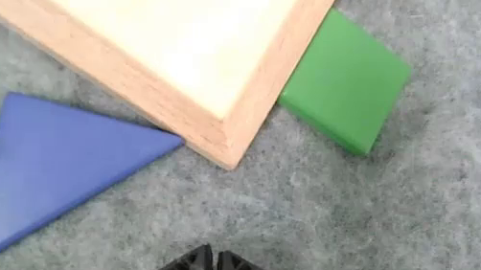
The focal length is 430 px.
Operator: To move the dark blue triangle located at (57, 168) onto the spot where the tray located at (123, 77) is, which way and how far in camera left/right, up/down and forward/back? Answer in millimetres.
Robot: 14 to the right, 27 up, 11 forward
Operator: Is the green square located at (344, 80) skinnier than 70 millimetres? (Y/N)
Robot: Y.
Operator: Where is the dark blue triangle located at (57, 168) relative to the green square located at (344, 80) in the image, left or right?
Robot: left
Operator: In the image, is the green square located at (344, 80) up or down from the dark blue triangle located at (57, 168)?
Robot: up
